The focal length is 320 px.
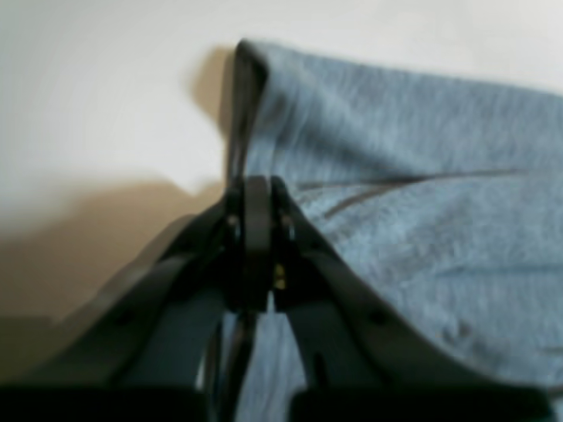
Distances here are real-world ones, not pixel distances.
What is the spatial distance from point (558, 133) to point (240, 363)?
239mm

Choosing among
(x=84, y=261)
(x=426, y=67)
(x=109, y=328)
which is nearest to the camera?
(x=109, y=328)

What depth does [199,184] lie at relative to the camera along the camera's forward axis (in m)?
0.14

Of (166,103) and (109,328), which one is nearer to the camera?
(109,328)

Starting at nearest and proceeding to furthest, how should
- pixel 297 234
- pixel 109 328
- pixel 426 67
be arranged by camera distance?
pixel 109 328 < pixel 297 234 < pixel 426 67

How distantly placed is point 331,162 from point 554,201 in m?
0.15

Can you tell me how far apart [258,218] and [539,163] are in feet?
0.67

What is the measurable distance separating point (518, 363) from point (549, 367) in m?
0.02

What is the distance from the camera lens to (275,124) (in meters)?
0.14

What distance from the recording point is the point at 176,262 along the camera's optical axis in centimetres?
7.7

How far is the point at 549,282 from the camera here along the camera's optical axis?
0.20m

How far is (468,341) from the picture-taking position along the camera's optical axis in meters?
0.17

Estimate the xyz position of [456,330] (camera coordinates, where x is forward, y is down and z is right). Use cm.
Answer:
(17.4, 6.3, 9.1)

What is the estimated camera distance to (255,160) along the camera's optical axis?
0.15 meters

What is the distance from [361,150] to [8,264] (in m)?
0.17

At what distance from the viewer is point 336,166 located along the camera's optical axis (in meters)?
0.16

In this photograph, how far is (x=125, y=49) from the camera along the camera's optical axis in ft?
0.47

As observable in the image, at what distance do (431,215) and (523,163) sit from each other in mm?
88

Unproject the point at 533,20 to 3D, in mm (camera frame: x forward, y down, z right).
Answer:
(218, -123, 162)

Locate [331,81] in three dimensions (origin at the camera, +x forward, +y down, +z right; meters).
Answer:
(0.171, -0.068, 0.026)

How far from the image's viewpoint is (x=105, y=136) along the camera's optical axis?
0.447 feet

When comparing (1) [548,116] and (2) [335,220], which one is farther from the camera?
(1) [548,116]
